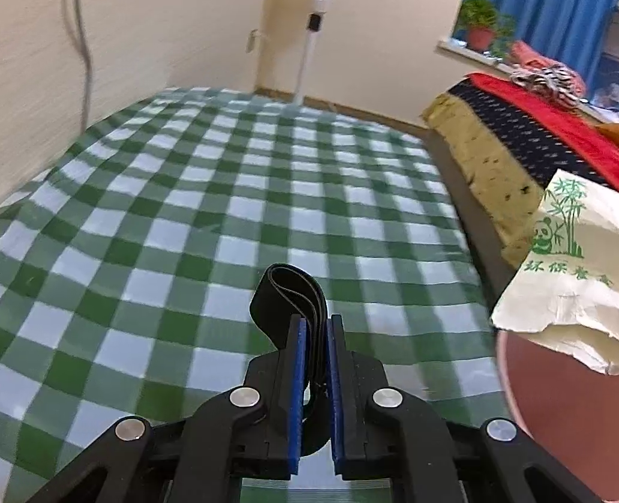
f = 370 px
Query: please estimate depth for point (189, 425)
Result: 6.9 centimetres.
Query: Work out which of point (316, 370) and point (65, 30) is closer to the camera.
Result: Point (316, 370).
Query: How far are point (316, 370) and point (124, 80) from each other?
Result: 51.7 centimetres.
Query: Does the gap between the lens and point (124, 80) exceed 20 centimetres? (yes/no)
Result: Yes.
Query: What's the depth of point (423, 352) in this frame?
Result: 25.4 centimetres.
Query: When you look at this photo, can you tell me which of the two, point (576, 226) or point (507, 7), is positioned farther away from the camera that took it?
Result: Point (507, 7).
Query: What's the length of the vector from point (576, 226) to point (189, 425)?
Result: 17.6 centimetres.
